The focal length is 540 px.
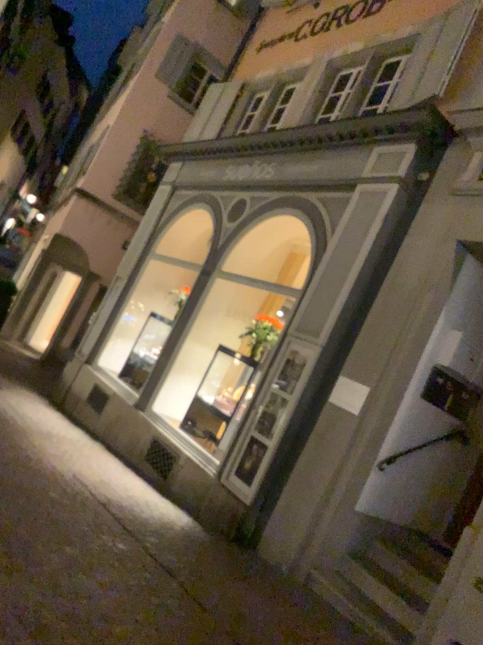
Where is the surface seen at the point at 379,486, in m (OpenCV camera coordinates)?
(1.21, 1.48, 4.71)

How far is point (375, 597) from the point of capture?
412cm

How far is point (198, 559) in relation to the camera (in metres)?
4.06

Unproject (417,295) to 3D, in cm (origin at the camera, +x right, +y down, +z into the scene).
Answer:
(151, -18, 463)

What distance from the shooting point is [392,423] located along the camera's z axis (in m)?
4.63

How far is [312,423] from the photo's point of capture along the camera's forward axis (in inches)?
194

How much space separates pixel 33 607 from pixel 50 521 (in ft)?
3.83

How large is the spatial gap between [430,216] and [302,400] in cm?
201

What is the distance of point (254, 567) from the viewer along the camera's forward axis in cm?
447

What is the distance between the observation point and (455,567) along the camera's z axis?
11.5 feet

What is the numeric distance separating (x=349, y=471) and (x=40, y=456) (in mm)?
2774

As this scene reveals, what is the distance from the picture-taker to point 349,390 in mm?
4727

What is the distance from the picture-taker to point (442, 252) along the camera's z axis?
4.57 m

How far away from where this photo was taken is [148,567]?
11.5 feet

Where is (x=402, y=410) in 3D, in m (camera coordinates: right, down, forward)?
(1.40, 0.82, 4.69)

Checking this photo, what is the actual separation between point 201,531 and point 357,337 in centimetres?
228
